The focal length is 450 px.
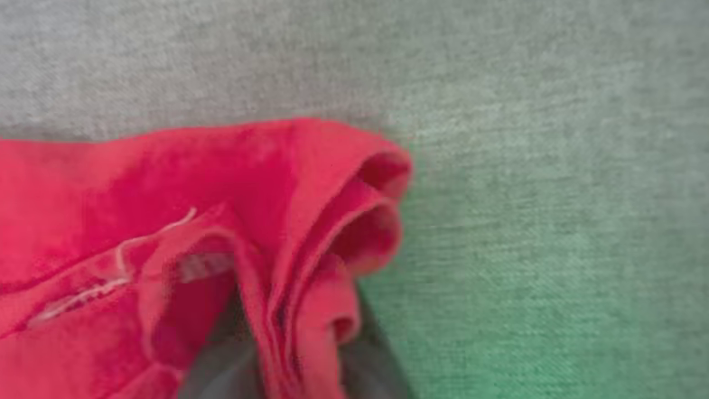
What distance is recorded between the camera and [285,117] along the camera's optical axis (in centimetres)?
9.4

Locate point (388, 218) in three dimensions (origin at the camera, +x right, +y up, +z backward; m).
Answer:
(0.006, -0.004, -0.086)

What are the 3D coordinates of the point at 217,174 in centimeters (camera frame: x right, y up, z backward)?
(-3.0, 0.5, -9.3)

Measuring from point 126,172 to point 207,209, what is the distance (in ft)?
0.065

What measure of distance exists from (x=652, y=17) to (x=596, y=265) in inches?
1.90

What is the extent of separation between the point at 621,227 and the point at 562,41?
0.123 feet

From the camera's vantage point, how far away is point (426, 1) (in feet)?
0.305

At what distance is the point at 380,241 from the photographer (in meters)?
0.087

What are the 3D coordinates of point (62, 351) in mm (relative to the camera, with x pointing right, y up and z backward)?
(-66, -35, -92)

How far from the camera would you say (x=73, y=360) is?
0.299 ft

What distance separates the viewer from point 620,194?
9.1 centimetres

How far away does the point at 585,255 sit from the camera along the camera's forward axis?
91 millimetres

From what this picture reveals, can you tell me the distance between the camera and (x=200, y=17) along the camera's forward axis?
3.77 inches

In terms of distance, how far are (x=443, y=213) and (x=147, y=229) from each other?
6.4 centimetres

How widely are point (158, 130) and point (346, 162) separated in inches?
1.76

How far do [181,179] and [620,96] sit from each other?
8.9 cm

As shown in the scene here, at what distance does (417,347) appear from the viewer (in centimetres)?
9.3

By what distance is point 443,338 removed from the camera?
0.093 meters
